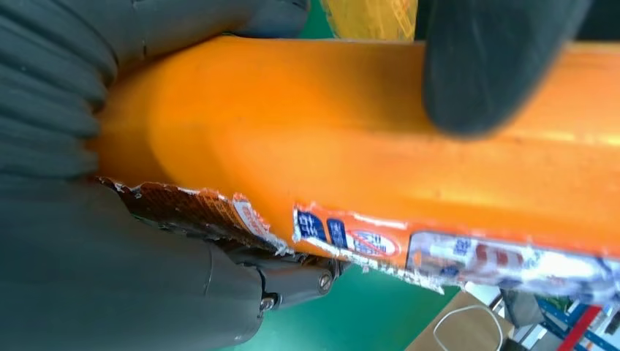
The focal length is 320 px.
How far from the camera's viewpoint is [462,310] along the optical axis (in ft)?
2.381
